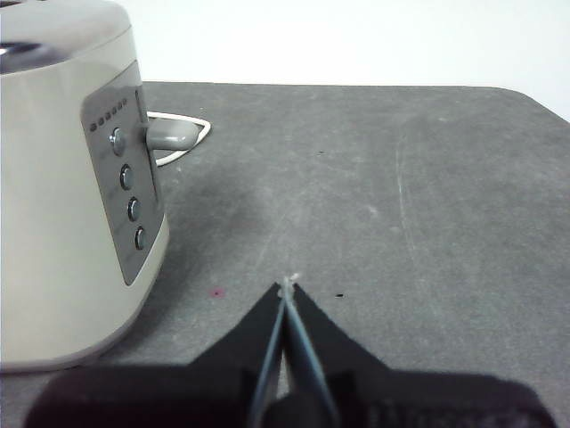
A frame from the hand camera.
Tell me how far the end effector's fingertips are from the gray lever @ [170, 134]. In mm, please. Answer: 157
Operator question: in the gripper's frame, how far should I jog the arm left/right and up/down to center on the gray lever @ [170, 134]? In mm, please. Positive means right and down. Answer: [-75, -28]
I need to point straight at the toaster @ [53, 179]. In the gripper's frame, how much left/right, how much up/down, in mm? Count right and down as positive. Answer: [-101, -24]
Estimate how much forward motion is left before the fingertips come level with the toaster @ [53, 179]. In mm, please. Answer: 50
